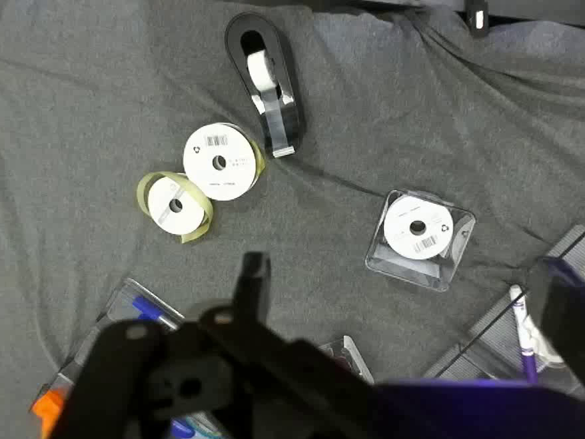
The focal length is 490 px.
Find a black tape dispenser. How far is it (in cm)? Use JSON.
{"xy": [252, 40], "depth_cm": 55.2}
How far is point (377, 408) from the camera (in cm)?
7.9
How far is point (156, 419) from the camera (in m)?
0.109
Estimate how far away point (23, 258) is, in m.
0.795
